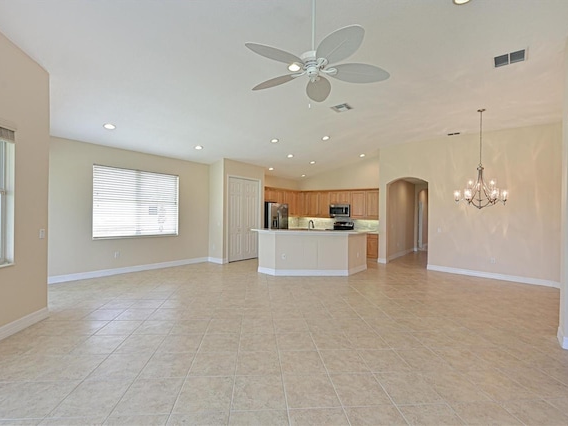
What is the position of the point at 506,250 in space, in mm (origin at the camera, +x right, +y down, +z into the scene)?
(4634, 780, 6200)

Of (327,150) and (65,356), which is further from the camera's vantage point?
(327,150)

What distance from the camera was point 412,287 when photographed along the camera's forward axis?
5535mm

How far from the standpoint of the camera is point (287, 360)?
2.77 m

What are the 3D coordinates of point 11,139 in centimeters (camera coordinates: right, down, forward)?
(-284, -77, 327)

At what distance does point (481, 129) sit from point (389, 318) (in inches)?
192

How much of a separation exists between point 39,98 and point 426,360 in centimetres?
502

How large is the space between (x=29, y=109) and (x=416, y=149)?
24.3ft

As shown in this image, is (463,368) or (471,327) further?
(471,327)

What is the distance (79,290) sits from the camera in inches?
205

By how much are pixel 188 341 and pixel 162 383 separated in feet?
2.59

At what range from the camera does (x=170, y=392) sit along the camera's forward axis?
2.28 meters

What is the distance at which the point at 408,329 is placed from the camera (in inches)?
137

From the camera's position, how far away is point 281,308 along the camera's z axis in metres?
4.28

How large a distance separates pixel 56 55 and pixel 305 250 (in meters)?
5.00

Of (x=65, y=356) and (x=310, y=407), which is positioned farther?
(x=65, y=356)

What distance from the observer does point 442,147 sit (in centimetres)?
709

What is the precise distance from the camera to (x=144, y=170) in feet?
22.8

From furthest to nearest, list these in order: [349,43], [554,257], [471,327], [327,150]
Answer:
[327,150]
[554,257]
[471,327]
[349,43]

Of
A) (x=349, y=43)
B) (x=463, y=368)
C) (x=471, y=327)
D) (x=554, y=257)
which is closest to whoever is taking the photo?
(x=349, y=43)

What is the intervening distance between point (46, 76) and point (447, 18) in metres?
4.50

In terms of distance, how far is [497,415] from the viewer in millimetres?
1979

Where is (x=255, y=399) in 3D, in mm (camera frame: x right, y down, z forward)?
(-202, 1337, 2193)
